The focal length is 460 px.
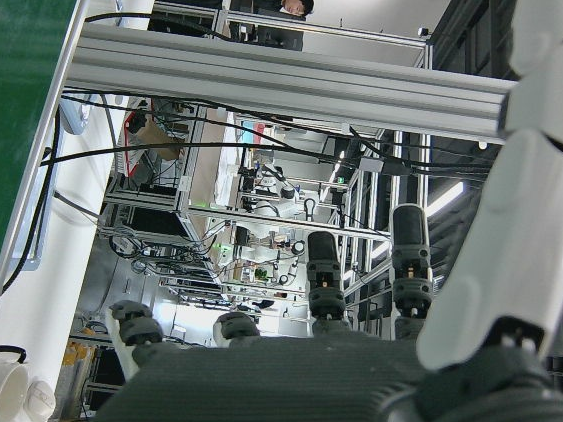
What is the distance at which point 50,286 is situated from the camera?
948 mm

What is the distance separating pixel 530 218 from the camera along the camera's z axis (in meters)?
0.081

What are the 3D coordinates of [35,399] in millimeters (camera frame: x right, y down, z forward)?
(-493, 378, 927)

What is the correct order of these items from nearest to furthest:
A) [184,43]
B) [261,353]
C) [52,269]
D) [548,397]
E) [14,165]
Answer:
[548,397], [261,353], [14,165], [184,43], [52,269]

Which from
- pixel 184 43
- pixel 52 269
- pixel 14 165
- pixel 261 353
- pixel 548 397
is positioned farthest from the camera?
pixel 52 269

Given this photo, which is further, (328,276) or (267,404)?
(328,276)

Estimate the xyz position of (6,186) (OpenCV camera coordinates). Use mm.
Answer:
(-157, -14, 265)

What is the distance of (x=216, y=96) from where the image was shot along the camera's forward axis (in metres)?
0.485

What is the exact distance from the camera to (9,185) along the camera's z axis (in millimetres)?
269

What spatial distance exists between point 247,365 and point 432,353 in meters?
0.037

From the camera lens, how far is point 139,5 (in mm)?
1170

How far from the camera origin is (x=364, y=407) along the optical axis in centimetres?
7.9

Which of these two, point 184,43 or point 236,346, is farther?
point 184,43

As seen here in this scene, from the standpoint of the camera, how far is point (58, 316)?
1.005 meters

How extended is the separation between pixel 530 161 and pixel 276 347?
2.55 inches

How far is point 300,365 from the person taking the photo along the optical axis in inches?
3.75

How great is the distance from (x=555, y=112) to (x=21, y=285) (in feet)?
2.990

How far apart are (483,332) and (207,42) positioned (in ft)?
1.541

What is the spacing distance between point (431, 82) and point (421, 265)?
297 millimetres

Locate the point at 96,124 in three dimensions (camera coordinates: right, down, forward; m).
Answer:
(-0.402, -0.188, 1.010)

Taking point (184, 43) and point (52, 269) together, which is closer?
point (184, 43)

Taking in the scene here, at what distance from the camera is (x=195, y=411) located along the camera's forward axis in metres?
0.078

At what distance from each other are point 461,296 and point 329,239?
0.286m
